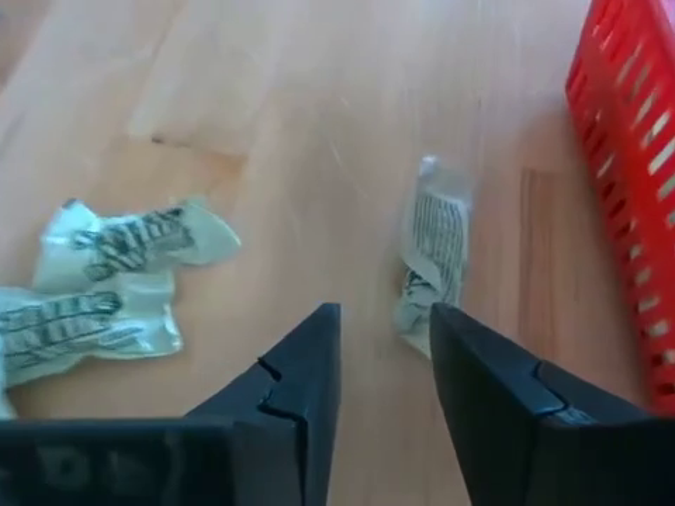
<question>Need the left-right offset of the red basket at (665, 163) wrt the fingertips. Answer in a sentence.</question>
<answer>The left/right gap between the gripper fingers and the red basket measures 6.0 cm to the right.</answer>
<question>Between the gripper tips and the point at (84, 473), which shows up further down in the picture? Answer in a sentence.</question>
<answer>The point at (84, 473) is further down in the picture.</answer>
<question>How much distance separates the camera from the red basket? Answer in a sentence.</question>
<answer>The range from the camera to the red basket is 10.1 cm.</answer>
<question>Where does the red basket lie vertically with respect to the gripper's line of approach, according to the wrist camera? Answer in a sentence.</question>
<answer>The up/down offset of the red basket from the tool axis, in the end effector's frame, is 3.8 cm up.</answer>
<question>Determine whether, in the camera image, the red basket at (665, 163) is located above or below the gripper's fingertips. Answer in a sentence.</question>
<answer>The red basket at (665, 163) appears above the gripper's fingertips in the camera image.</answer>
